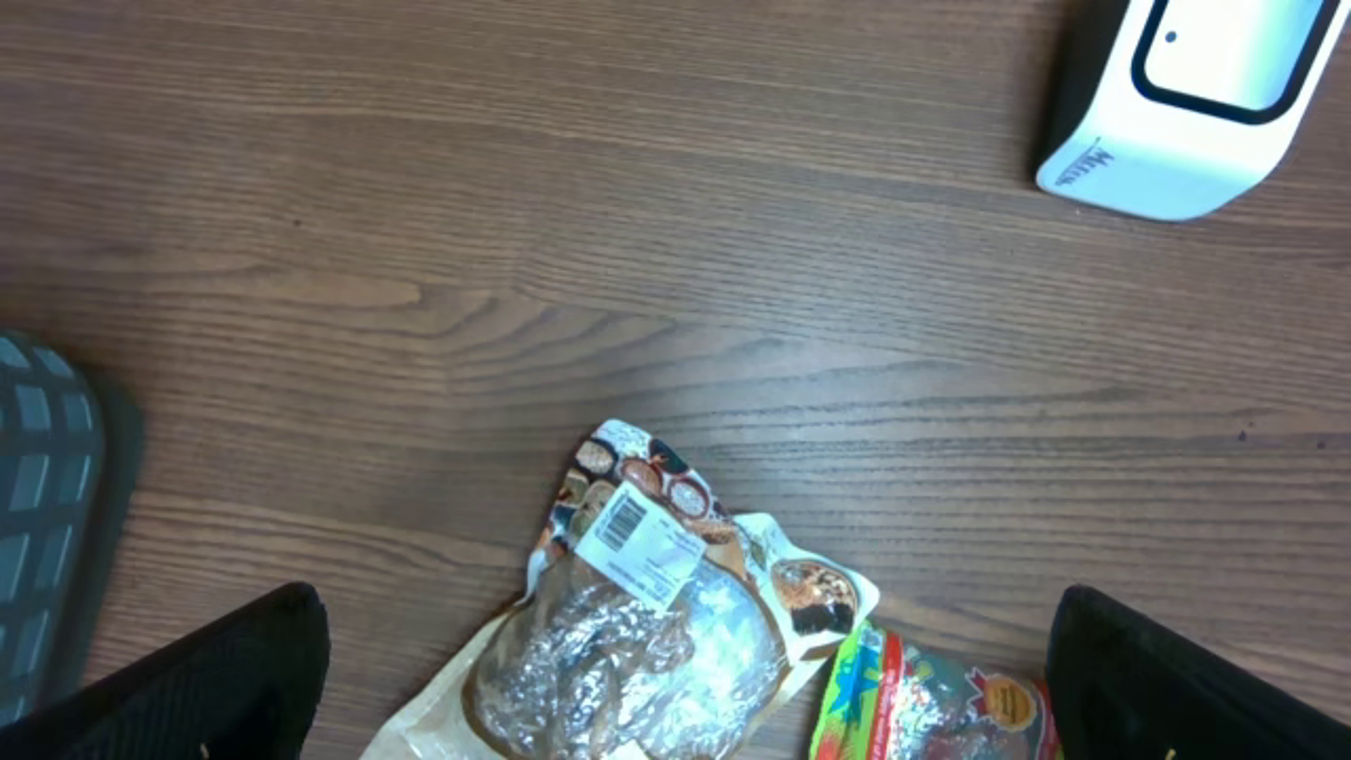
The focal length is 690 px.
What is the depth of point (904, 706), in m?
0.310
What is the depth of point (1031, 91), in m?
0.365
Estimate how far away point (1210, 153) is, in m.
0.301
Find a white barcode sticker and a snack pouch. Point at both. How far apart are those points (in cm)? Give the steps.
White barcode sticker: at (636, 547), depth ≈ 30.6 cm
Snack pouch: at (678, 621), depth ≈ 30.2 cm
Difference across the image ≈ 3.7 cm
Depth difference = 30.6 − 30.2 = 0.4 cm
Straight-line distance = √(difference across the image² + depth difference²) = √(3.7² + 0.4²) = 3.7 cm
